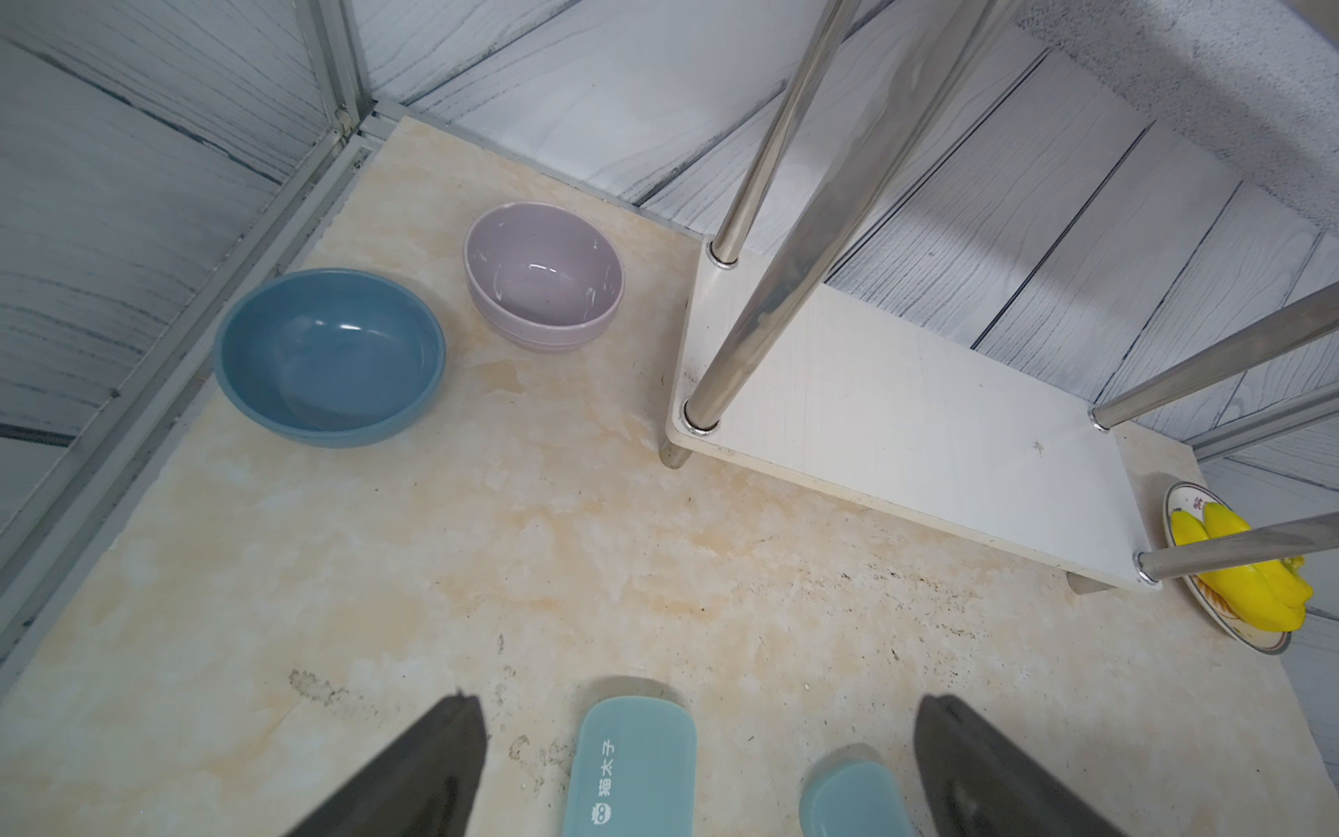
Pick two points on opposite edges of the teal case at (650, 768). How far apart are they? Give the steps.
Real size ≈ 7.3 cm
Edges: (572, 765), (694, 770)
Size in pixels = √((694 - 572)² + (770 - 765)²) = 122 px
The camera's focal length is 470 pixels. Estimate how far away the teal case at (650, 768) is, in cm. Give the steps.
Depth = focal length · real size / size in pixels = 470 · 7.3 / 122 = 28.1 cm
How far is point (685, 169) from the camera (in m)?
0.476
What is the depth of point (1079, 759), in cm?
40.6
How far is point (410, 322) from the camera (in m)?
0.324
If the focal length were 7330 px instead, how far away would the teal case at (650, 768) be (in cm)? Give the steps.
Depth = focal length · real size / size in pixels = 7330 · 7.3 / 122 = 438.6 cm
